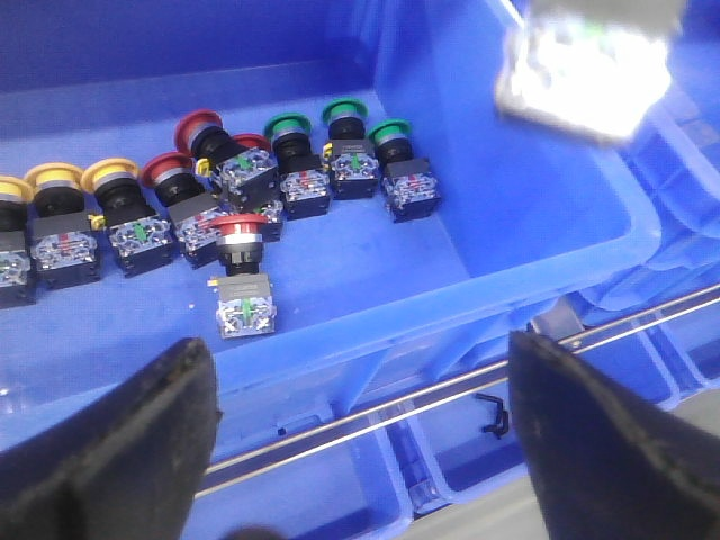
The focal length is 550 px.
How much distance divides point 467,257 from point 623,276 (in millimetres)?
108

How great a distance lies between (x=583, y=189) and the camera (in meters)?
0.299

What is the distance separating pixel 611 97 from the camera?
13.9cm

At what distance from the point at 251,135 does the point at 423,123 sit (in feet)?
0.442

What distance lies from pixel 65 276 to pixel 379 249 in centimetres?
21.4

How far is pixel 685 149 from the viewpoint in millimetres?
305

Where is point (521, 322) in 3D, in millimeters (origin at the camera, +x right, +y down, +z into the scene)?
(90, 43, 311)

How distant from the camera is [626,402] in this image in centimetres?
7.9

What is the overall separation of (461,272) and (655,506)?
36.0cm

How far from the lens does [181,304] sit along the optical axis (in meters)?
0.373

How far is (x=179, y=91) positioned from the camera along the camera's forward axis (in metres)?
0.462

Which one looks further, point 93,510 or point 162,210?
point 162,210

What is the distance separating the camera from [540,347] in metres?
0.100

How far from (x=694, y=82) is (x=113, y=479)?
718 millimetres

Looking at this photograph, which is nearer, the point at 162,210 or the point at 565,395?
the point at 565,395

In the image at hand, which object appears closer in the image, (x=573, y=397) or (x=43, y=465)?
(x=43, y=465)

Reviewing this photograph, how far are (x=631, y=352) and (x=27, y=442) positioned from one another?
1020mm

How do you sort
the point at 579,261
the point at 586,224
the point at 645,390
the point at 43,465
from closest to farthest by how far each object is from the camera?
the point at 43,465 < the point at 579,261 < the point at 586,224 < the point at 645,390

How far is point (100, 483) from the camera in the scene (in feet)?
0.224

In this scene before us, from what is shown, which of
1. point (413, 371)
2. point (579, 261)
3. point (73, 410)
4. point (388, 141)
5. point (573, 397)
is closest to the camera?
point (573, 397)

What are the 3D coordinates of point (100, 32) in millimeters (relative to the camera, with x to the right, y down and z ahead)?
(-191, -156, 408)

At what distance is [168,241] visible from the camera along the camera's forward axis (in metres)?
0.368

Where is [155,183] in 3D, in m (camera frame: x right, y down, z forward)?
(-0.144, -0.043, 0.390)
